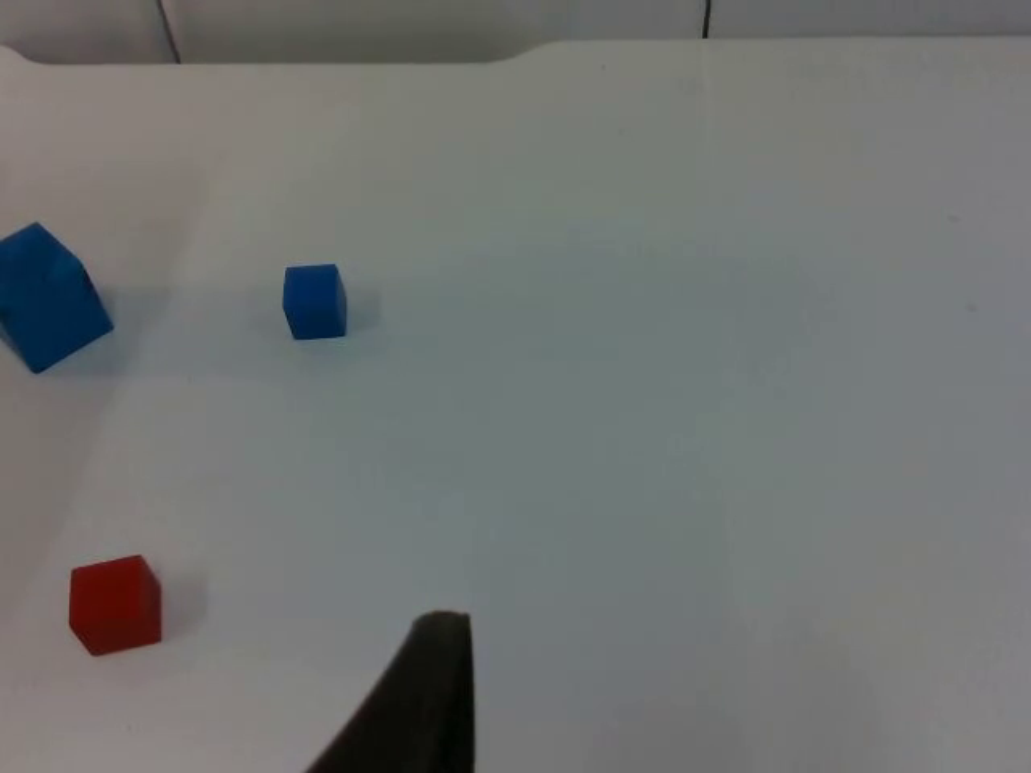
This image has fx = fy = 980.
Operator: Does the small blue cube @ (313, 301) or the red cube @ (115, 603) sit farther from the camera?
Robot: small blue cube
Operator: Looking at the red cube @ (115, 603), how wide is it? (in centimeters) Just the number.
Robot: 3.9
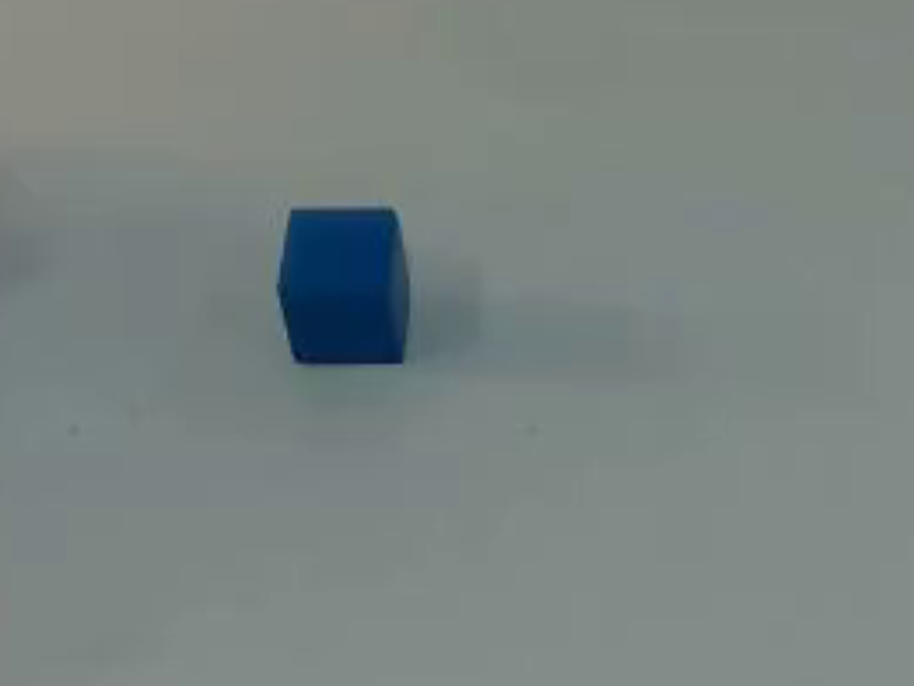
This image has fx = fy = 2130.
Operator: Looking at the small blue cube, how wide is it? (in centimeters) Just the number.
Robot: 3.3
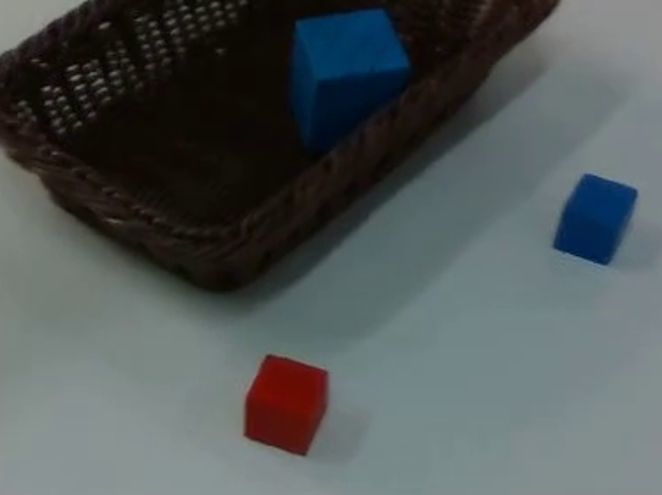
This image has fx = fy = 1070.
Operator: Looking at the small blue block @ (597, 218), how wide is it? (in centimeters) Just the number.
Robot: 3.2
